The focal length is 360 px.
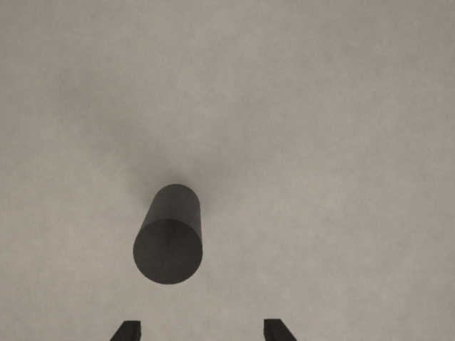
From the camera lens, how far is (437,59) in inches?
8.80

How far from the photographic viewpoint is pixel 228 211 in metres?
0.228

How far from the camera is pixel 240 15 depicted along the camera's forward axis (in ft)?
0.683

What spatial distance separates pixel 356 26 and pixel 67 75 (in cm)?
17.3

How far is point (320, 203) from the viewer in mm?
233

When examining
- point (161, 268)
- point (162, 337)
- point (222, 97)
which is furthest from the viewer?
point (162, 337)

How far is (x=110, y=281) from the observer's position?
0.750 feet

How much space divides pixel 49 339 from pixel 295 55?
9.63 inches

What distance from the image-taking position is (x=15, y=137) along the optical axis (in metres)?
0.207

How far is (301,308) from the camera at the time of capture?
9.62 inches

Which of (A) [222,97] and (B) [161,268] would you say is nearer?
(B) [161,268]

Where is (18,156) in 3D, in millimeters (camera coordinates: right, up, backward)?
(-129, 9, -210)

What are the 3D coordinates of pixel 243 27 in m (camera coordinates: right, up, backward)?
(0.010, 0.084, -0.210)

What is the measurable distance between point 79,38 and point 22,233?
4.99 inches

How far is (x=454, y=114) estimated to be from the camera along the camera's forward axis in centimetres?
23.0

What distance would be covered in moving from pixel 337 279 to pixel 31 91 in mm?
228
